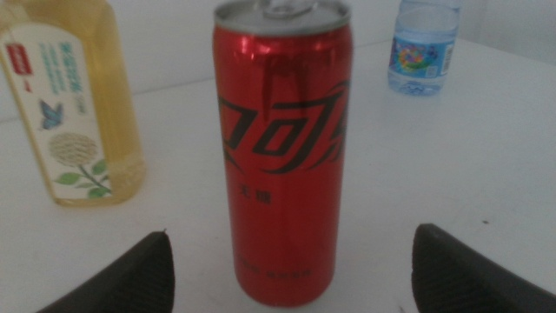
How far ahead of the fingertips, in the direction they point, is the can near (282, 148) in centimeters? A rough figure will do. 4 cm
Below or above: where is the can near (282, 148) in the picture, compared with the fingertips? Above
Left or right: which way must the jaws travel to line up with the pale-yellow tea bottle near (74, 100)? Left
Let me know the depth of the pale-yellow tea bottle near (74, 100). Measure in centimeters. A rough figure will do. 23 cm
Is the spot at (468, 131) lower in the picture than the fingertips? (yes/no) No
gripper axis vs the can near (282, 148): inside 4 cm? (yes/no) Yes
